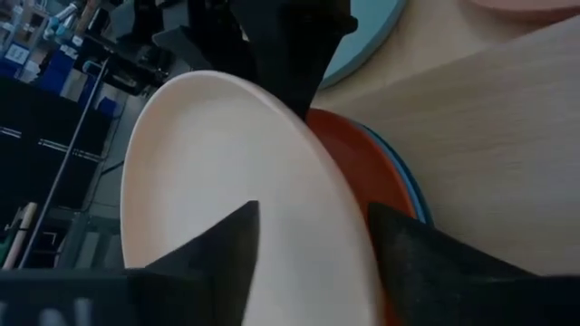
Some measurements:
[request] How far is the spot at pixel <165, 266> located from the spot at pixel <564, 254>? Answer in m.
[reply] ~0.145 meters.
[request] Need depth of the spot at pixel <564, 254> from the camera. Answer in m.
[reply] ~0.115 meters.
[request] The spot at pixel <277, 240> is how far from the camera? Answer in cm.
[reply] ~13.9 centimeters.
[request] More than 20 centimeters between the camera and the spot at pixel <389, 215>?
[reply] No.
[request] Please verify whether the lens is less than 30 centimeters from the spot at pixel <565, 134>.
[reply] Yes.
